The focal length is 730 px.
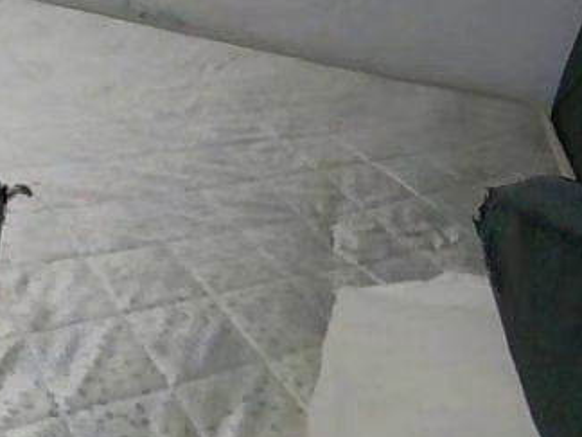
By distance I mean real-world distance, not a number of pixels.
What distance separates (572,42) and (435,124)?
0.945 feet

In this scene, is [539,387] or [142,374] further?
[142,374]

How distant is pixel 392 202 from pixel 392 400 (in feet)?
1.552

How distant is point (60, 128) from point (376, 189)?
0.434m

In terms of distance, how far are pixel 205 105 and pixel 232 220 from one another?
0.317 metres

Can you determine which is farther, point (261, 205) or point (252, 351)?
point (261, 205)

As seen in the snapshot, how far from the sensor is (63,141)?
0.945m

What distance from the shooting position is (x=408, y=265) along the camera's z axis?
2.837 ft

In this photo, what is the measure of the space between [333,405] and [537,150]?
732 mm

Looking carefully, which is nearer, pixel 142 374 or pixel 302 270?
pixel 142 374

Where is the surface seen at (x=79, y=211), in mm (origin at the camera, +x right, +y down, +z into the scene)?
(-241, -8, 822)

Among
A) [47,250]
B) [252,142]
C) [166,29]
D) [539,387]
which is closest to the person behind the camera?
[539,387]

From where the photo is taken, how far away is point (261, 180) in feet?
3.140

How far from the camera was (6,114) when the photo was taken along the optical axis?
0.977 metres

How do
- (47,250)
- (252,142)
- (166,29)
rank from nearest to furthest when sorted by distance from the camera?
(47,250) → (252,142) → (166,29)

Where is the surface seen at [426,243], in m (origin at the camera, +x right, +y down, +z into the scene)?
(0.157, 0.028, 0.907)

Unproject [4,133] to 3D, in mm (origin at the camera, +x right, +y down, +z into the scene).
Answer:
(-380, -111, 933)

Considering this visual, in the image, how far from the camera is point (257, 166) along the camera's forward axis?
987 mm

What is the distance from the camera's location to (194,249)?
80.8 cm

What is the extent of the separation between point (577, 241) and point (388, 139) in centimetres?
105.7

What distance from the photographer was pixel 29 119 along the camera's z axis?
98.0cm

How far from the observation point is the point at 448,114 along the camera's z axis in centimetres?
124.0

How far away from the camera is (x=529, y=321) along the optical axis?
0.316 ft
